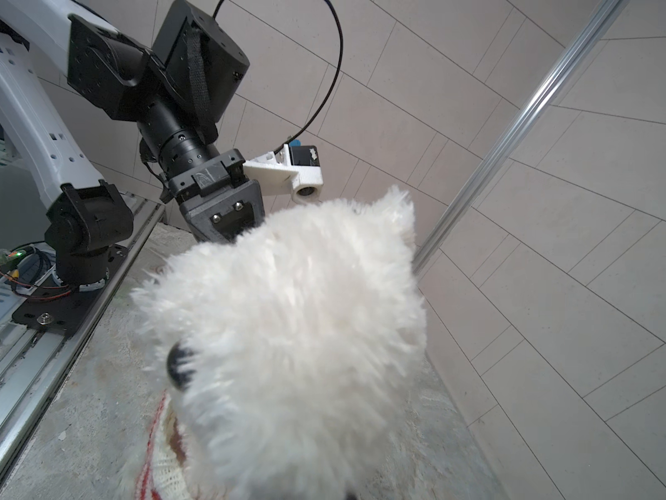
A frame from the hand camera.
<question>camera to pixel <274, 139> distance pls
(Unit: centimetres)</question>
<answer>68.0 cm.</answer>
<question>What is the distance between the camera and pixel <175, 37>, in centimetres?</question>
<answer>23.0 cm.</answer>
<question>Depth estimate for pixel <226, 345>, please. (Unit: centimetres)</question>
<answer>6.1 cm.</answer>
<question>What's the distance from my viewpoint to pixel <565, 371>, in centimetres?</question>
<answer>54.2 cm.</answer>
